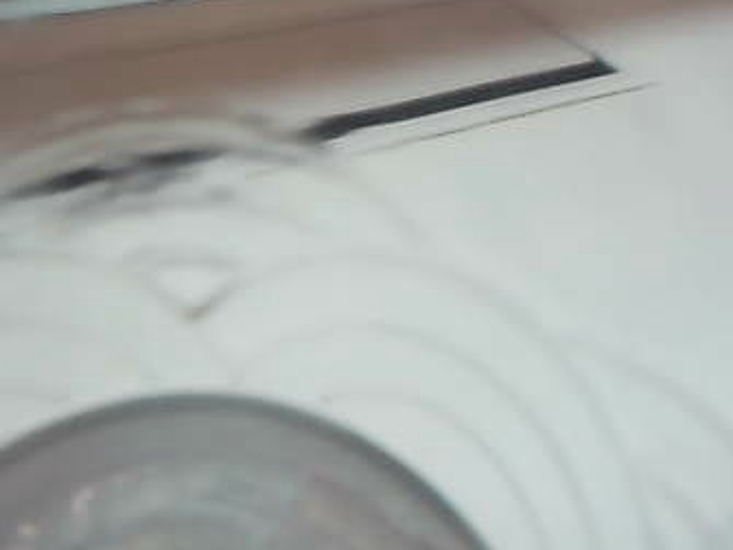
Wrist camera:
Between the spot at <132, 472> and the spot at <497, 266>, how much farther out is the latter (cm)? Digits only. 9.1
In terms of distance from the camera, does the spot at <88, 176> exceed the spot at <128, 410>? Yep.
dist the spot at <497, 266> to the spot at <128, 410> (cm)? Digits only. 13.8
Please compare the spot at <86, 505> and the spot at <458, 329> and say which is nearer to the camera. spot at <86, 505>
